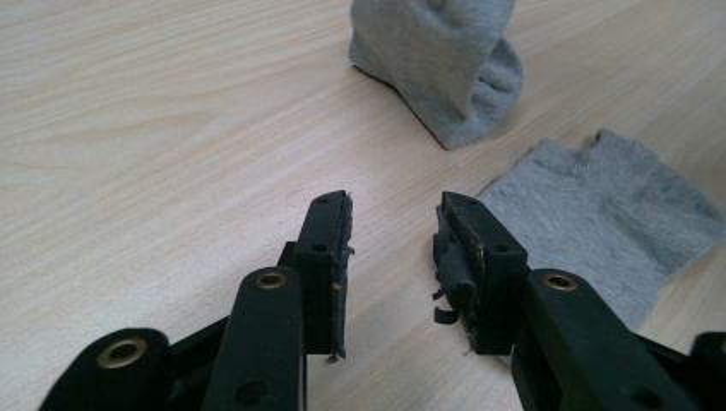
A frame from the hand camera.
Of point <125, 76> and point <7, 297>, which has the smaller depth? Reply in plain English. That's point <7, 297>.
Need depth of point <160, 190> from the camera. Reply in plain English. Somewhere near 150 mm.
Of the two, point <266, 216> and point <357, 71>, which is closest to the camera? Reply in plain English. Point <266, 216>.
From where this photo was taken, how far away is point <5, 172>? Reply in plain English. Roughly 145 mm from the viewpoint.
